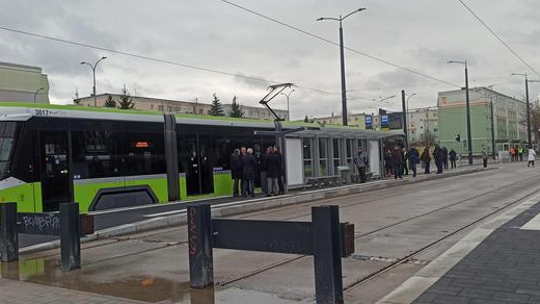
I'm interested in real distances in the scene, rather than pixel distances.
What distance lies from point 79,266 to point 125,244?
90.9 inches

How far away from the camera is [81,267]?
7566 mm

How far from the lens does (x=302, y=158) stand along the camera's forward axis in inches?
830

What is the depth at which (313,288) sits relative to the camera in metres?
5.95

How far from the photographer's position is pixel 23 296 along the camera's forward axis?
233 inches

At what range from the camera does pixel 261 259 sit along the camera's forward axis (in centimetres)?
774

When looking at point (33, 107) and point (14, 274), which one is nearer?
point (14, 274)

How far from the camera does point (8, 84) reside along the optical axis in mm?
69437

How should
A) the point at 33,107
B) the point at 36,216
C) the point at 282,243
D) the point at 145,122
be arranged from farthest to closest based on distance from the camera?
the point at 145,122, the point at 33,107, the point at 36,216, the point at 282,243

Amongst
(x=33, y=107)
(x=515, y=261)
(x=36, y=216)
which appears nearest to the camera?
(x=515, y=261)

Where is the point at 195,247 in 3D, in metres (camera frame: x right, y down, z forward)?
(-0.84, 1.08, 5.98)

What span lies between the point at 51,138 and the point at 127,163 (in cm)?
247

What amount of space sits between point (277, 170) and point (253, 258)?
1092 centimetres

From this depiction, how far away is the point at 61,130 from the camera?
13565 millimetres

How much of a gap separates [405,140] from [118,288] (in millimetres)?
27636

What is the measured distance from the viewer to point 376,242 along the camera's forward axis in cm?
891

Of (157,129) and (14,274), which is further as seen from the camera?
(157,129)

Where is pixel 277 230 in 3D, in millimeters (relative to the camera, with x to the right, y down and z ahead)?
(80, 816, 5533)

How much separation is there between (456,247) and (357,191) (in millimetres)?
13915

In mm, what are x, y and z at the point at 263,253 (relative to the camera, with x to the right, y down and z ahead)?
(-105, 1560, 8178)

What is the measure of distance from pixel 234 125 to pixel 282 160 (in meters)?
2.23

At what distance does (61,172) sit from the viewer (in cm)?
1343

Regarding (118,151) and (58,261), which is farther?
(118,151)
